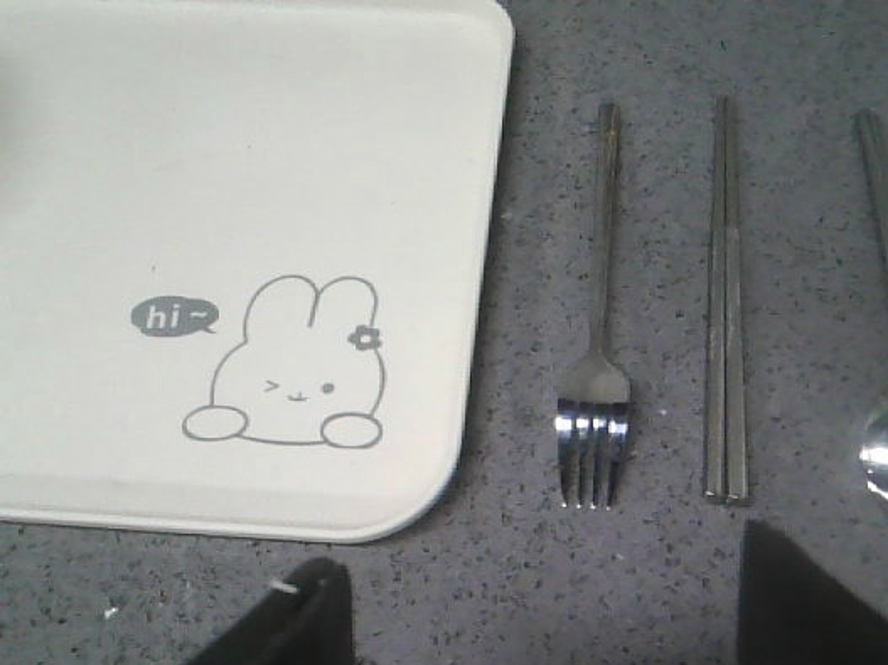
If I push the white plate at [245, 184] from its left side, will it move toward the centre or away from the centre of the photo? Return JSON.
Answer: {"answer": "toward the centre"}
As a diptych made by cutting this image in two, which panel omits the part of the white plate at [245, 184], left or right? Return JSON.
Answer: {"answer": "right"}
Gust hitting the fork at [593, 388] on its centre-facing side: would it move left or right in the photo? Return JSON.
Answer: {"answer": "right"}
